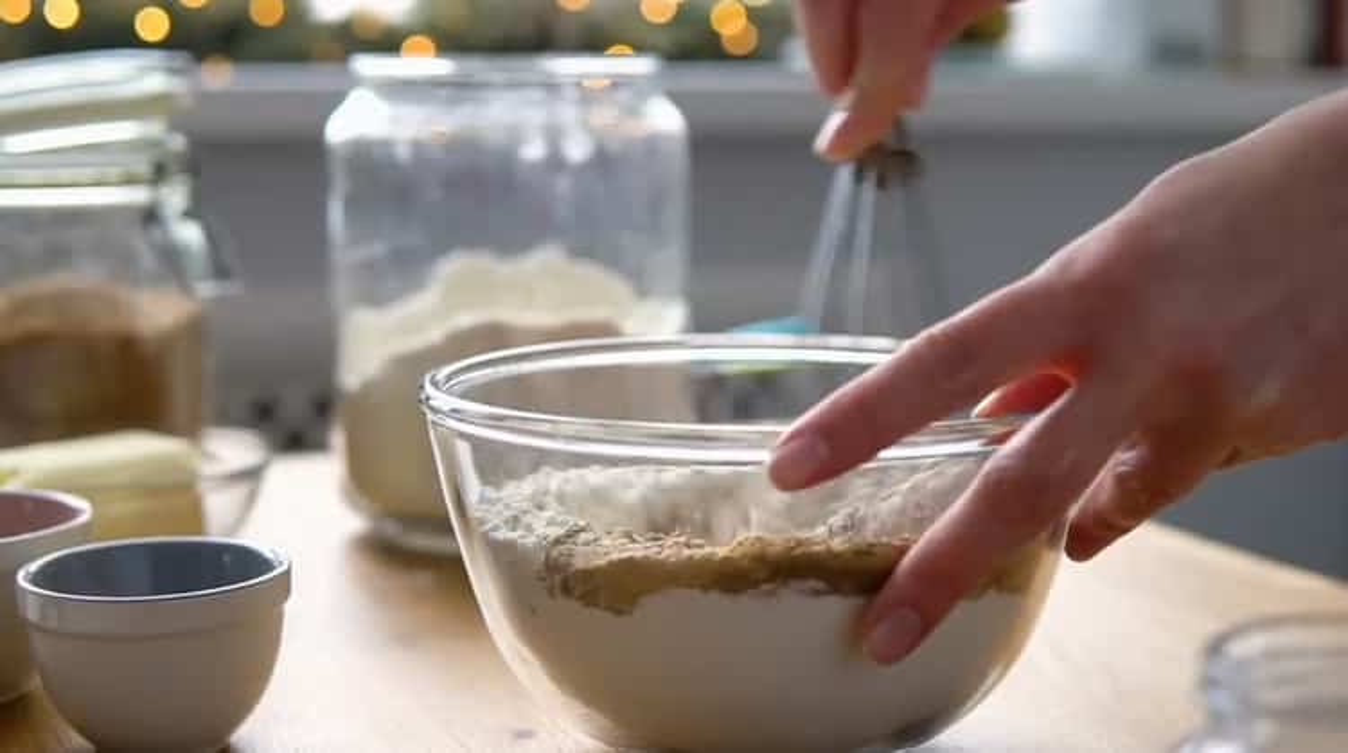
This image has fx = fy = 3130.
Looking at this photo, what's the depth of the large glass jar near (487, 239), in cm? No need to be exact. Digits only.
122

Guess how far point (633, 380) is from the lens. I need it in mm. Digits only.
1058

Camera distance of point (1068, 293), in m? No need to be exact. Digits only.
0.88

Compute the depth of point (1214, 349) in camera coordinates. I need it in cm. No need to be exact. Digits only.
88

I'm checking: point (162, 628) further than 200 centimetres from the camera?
No

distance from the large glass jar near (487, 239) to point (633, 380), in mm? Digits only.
177

